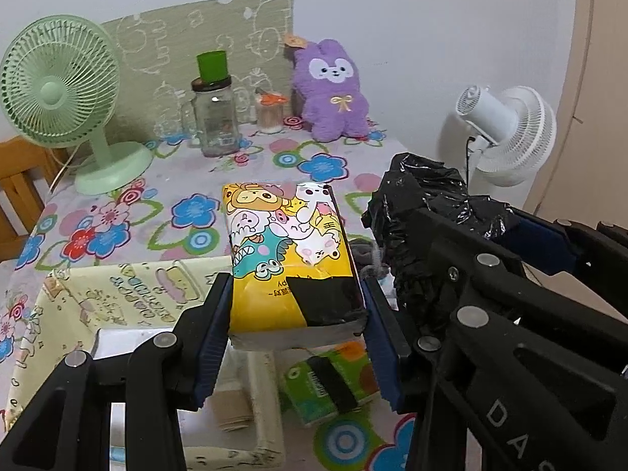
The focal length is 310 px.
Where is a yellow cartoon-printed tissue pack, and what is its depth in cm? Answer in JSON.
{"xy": [298, 294], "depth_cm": 9.9}
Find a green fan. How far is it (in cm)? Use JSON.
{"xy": [59, 77], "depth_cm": 31.7}
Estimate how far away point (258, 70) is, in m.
0.63
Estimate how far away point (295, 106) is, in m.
0.69
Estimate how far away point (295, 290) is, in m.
0.10
